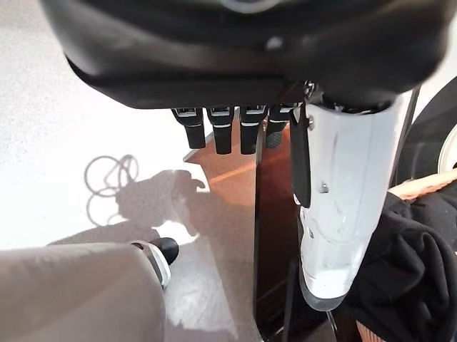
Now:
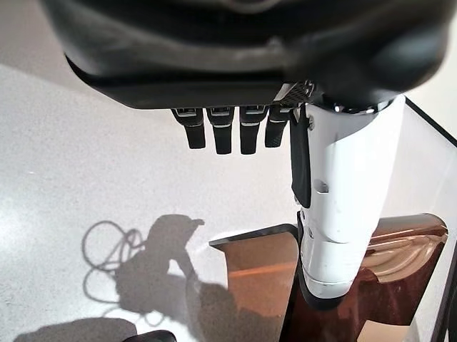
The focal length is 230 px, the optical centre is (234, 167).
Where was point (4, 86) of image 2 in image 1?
out of view
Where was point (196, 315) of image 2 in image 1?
[187, 220]
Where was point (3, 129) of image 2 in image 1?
out of view
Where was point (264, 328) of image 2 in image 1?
[250, 214]
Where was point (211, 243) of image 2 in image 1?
[184, 159]
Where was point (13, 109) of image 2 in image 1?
out of view
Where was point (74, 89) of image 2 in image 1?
out of view
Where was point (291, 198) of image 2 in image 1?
hidden
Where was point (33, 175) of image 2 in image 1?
out of view
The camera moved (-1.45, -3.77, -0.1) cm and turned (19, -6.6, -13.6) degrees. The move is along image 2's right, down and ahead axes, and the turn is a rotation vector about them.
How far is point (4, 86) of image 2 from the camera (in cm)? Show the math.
In image 1: out of view, so can't triangulate
Depth ≈ 57.3 cm
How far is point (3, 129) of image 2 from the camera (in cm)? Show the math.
In image 1: out of view, so can't triangulate
Depth ≈ 52.2 cm
